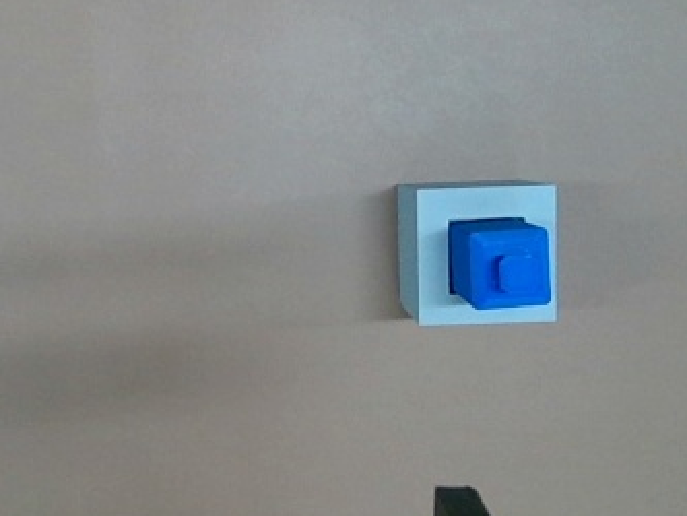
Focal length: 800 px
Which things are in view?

A bright blue piece, a pale blue-grey block, a greyish-beige surface and part of a dark object are in view.

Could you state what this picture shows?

The picture shows a bright blue piece on a pale blue-grey block against a plain greyish-beige surface, with the tip of a dark object at the bottom edge.

From this vantage point, how far off is the point at (52, 240)?

About 583 millimetres.

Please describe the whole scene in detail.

A bright blue, roughly cube-shaped piece with a small raised square on its face sits on a larger pale blue-grey block, to the right of the centre. The surrounding surface is plain and greyish-beige, with soft shadows extending across it. A small part of a dark object, probably the gripper, is visible at the bottom edge.

Relative to the camera, is the point at (207, 248) nearer than the small bright-blue plastic block at (498, 267)?

No.

